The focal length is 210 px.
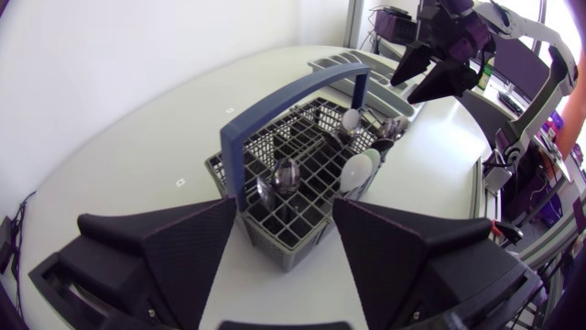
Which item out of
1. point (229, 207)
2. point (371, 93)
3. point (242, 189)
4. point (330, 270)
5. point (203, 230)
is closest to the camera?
point (203, 230)

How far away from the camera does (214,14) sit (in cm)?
58.2

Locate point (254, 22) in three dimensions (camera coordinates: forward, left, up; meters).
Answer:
(0.725, 0.123, 0.516)

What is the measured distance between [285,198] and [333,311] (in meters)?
0.18

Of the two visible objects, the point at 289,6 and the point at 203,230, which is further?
the point at 289,6

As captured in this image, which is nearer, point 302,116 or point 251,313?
point 251,313

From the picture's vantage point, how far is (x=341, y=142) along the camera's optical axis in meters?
0.26

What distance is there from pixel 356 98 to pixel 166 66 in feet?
1.95

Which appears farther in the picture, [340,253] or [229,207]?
[340,253]

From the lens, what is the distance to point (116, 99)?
1.536ft

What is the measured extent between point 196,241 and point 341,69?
202 mm

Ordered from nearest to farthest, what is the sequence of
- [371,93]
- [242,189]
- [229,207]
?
[229,207], [242,189], [371,93]

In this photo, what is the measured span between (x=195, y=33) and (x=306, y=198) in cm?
65.5

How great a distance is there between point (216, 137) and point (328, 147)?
27.8 cm

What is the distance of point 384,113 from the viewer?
0.51 m

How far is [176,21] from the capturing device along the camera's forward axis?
0.49 m

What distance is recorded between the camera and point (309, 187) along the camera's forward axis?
0.707ft

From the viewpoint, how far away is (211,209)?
7.5 centimetres

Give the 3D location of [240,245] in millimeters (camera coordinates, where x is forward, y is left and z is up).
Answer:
(279, 65, -141)

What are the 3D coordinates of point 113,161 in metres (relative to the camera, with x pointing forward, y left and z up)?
(0.378, 0.416, -0.030)

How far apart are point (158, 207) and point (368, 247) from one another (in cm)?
36.1

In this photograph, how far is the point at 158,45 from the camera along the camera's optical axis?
0.50 meters

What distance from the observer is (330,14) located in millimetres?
1052
